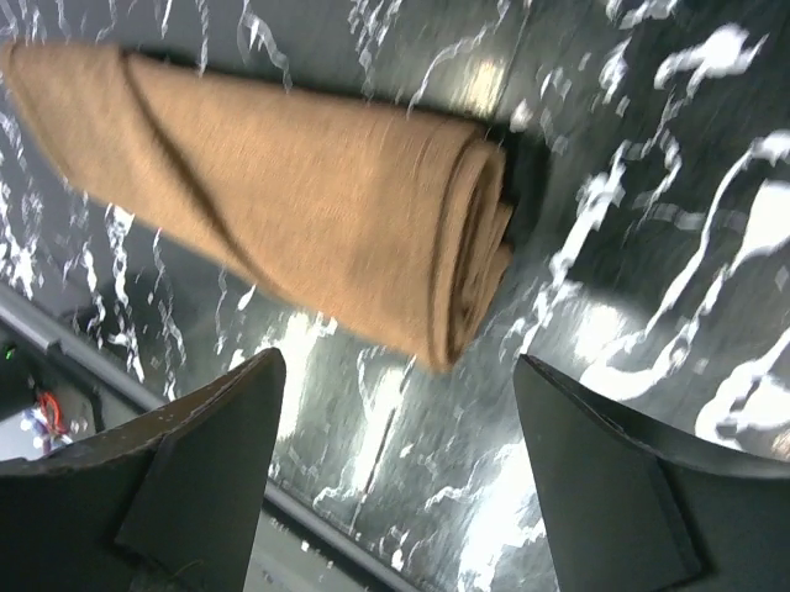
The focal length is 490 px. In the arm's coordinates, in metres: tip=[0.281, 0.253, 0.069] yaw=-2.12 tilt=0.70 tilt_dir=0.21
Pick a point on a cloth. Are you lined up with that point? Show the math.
Cloth: pixel (358, 209)
Going straight down, the gripper lands at: (433, 330)
Error right in the image ~ -0.028 m
Error up in the image ~ 0.040 m
Image right, in the arm's axes = (cos(yaw), sin(yaw)) = (cos(-2.12), sin(-2.12)) = (-0.522, -0.853)
Image up, in the arm's axes = (-sin(yaw), cos(yaw)) = (0.853, -0.522)
Move = error right * image right + error up * image up = -0.028 * (-0.522, -0.853) + 0.040 * (0.853, -0.522) = (0.049, 0.003) m
New position = tip + move = (0.281, 0.253) + (0.049, 0.003) = (0.330, 0.256) m
Length of the move = sqrt(0.049**2 + 0.003**2) = 0.049 m
Lined up (within 0.02 m)? 0.049 >= 0.02, so no
